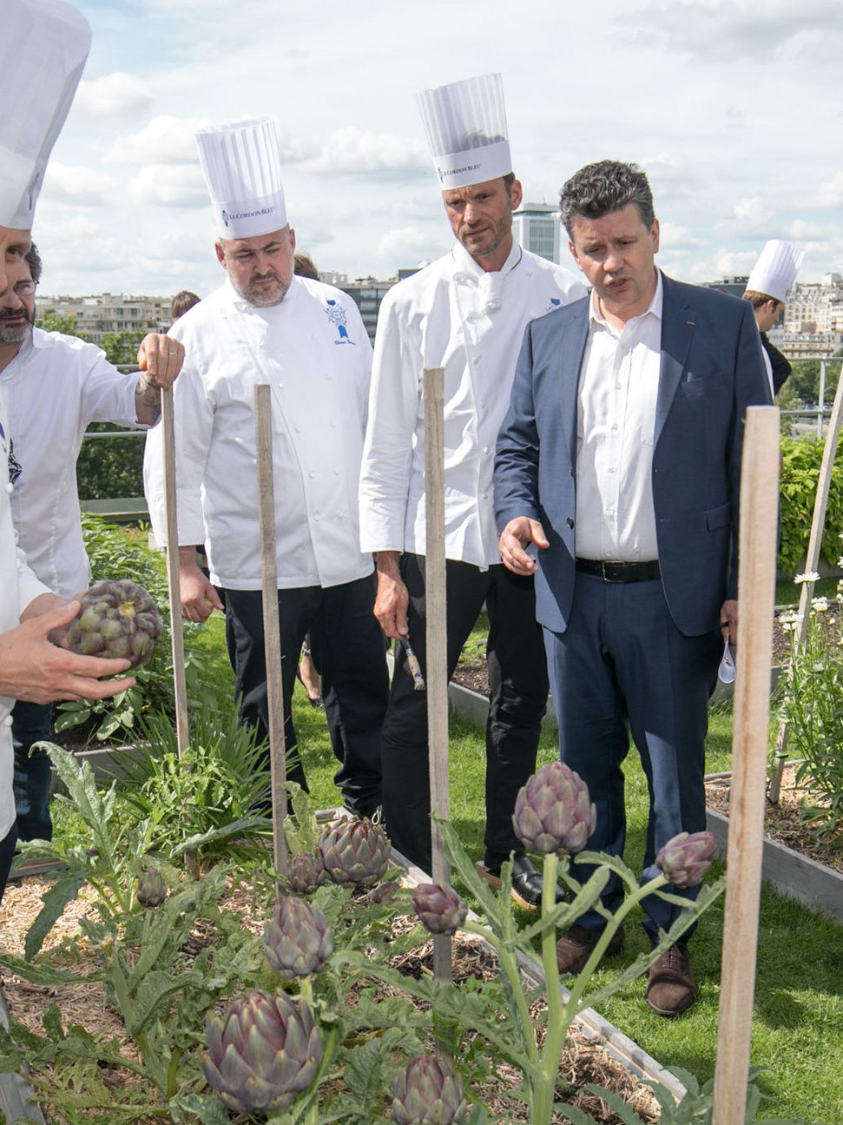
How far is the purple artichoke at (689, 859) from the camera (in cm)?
162.6
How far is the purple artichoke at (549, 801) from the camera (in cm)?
160.1
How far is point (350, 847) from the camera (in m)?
2.039
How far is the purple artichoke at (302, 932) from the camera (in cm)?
163.7
